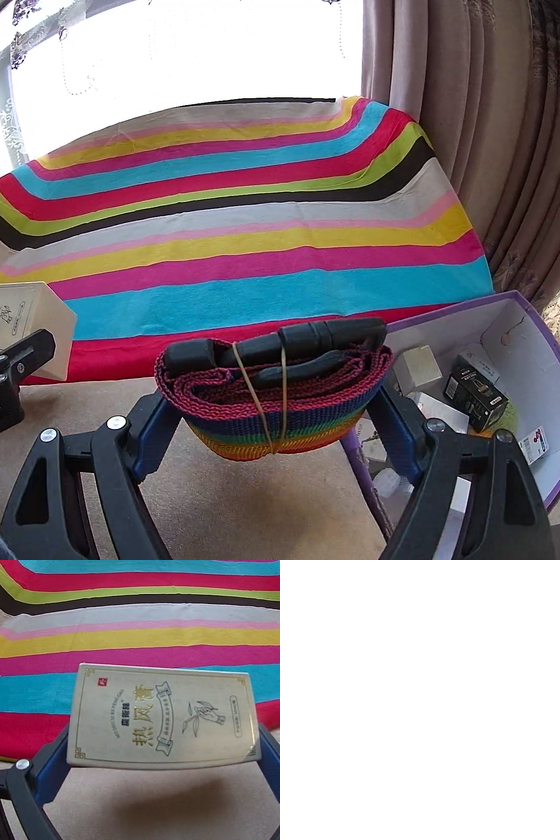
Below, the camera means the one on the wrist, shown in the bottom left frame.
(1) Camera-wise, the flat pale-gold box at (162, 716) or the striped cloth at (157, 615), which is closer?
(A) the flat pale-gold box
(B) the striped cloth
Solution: (A) the flat pale-gold box
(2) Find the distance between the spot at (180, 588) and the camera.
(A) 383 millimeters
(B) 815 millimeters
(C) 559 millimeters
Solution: (A) 383 millimeters
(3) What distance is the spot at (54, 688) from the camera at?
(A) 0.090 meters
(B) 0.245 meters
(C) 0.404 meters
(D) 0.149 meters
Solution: (B) 0.245 meters
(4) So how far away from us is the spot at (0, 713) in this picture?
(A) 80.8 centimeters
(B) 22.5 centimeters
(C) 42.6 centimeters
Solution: (B) 22.5 centimeters
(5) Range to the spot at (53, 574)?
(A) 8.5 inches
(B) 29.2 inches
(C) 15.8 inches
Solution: (C) 15.8 inches
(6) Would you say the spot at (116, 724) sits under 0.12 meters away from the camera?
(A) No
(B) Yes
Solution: (B) Yes
